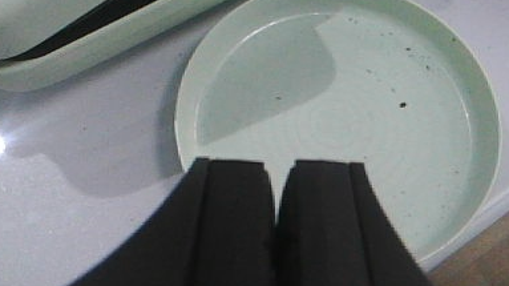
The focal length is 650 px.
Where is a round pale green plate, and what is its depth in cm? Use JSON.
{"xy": [342, 72], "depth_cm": 40.4}
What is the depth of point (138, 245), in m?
0.085
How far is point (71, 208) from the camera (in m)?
0.362
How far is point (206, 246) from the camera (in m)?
0.089
